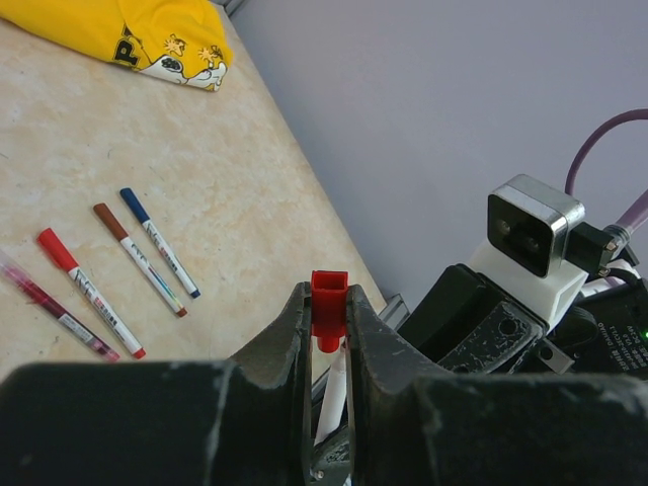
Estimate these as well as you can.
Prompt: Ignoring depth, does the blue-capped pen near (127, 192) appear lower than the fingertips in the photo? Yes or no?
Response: No

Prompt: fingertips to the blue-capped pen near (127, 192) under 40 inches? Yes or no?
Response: Yes

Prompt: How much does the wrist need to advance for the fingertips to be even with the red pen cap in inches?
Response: 5.0

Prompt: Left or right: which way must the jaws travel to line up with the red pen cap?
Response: left

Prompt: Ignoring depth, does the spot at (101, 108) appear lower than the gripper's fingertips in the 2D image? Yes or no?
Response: No

